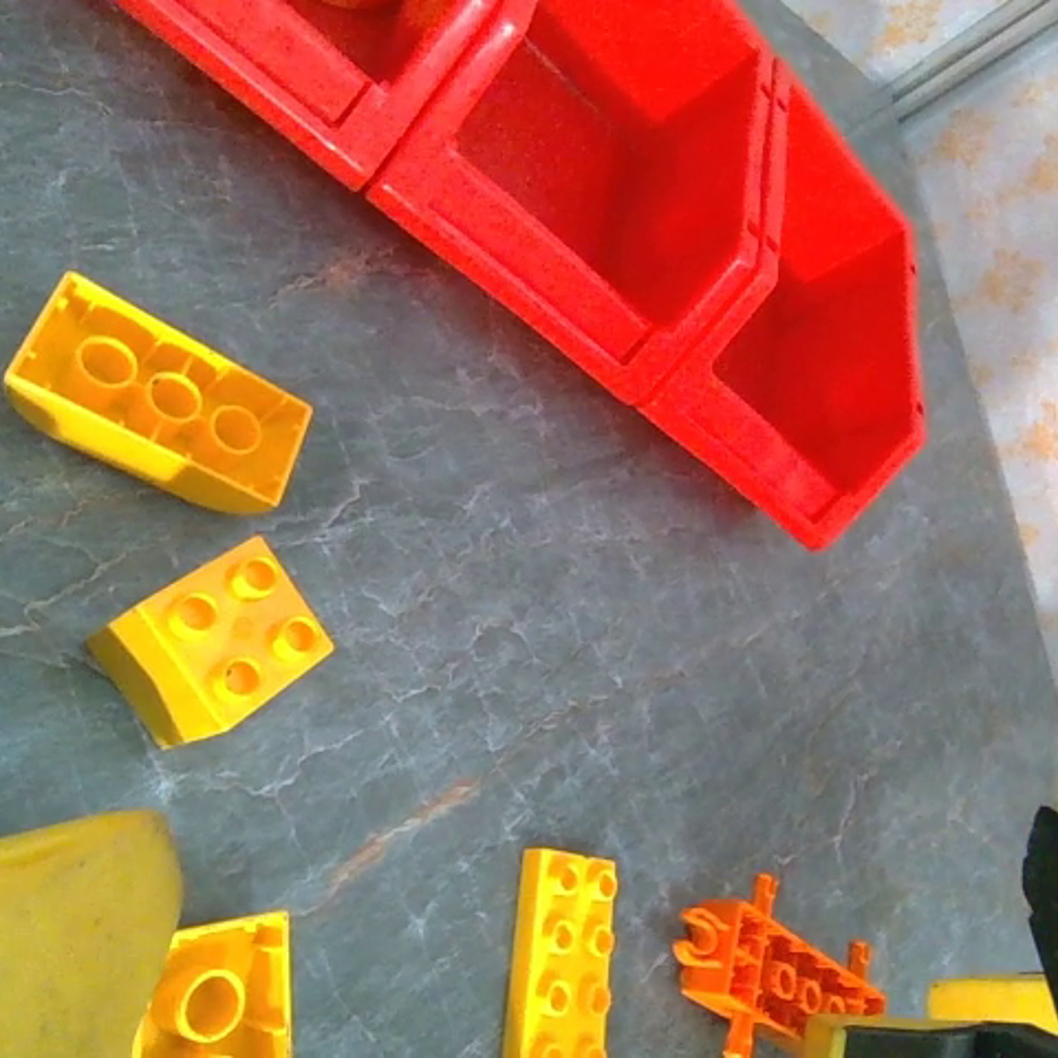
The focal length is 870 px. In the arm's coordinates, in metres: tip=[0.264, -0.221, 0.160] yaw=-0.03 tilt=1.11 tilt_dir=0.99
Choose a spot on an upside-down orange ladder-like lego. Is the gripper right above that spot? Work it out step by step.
Upside-down orange ladder-like lego: at (772, 970)
Going straight down, the gripper lands at: (119, 883)
Offset right in the picture ≈ 0.217 m
Offset up in the picture ≈ -0.026 m
Picture right, in the arm's axes = (cos(yaw), sin(yaw)) = (cos(-0.03), sin(-0.03)) = (1.000, -0.030)
Picture up, in the arm's axes = (-sin(yaw), cos(yaw)) = (0.030, 1.000)
Move = offset right × picture right + offset up × picture up = 0.217 × (1.000, -0.030) + (-0.026) × (0.030, 1.000) = (0.216, -0.033) m
Target = tip + move = (0.264, -0.221) + (0.216, -0.033) = (0.480, -0.254) m
Length of the move = √(0.216² + (-0.033)²) = 0.219 m
Lined up (within 0.02 m)? 0.219 ≥ 0.02, so no
